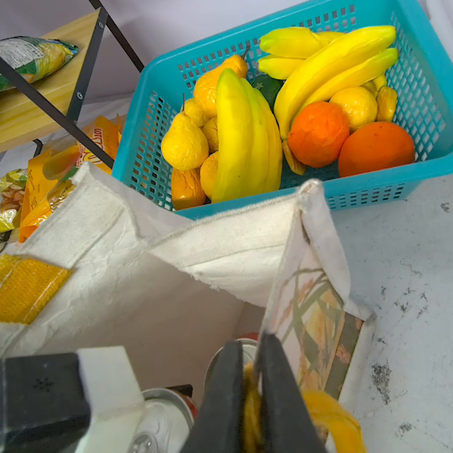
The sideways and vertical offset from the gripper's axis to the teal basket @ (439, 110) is 7 inches right and 1 inch up.
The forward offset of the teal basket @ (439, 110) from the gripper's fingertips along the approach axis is 8 inches.
